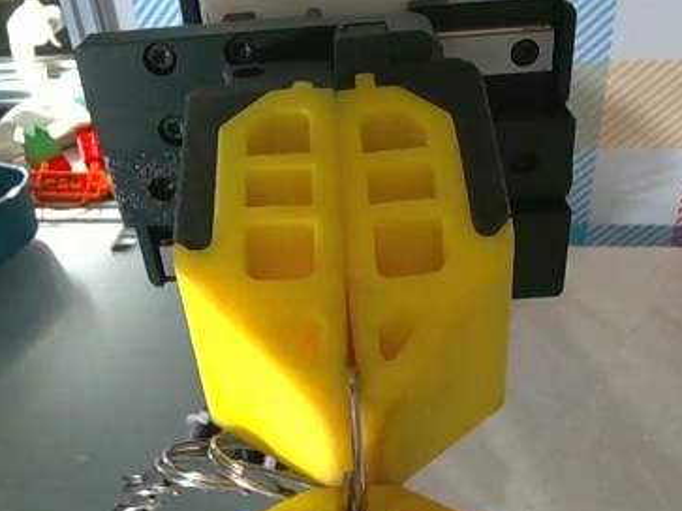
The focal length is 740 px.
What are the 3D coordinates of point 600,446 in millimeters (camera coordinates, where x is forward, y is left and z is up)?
(508, -180, -132)

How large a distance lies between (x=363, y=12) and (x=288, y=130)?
0.169 ft

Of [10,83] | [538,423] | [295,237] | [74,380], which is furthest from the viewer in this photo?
[10,83]

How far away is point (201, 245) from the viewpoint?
4.24 inches

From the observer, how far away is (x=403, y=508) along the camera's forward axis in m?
0.084

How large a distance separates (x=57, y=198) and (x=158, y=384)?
0.354 m

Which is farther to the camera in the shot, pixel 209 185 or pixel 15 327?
pixel 15 327

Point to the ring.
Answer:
[354, 481]

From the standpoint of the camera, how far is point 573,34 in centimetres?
15.4

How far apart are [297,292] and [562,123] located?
84mm

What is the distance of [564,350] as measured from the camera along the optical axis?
59.0 cm

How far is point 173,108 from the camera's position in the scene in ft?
0.495

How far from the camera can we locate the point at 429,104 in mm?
122

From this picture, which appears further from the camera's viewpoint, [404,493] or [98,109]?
[98,109]

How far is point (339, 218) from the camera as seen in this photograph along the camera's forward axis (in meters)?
0.109

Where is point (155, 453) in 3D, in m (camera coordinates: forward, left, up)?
(0.532, 0.134, -0.143)

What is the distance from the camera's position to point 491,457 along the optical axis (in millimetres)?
507
